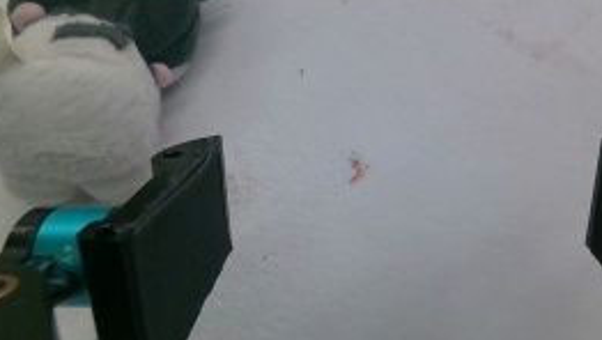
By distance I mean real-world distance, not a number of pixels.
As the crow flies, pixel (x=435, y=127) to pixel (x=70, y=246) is thirteen centimetres.
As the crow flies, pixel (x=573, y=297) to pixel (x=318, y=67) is twelve centimetres.
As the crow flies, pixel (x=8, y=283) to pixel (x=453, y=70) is seventeen centimetres.
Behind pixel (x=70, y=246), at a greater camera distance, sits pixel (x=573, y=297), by six centimetres.
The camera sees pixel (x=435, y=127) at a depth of eighteen centimetres.
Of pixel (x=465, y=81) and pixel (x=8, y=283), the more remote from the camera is pixel (x=465, y=81).
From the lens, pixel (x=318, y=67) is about twenty centimetres away.
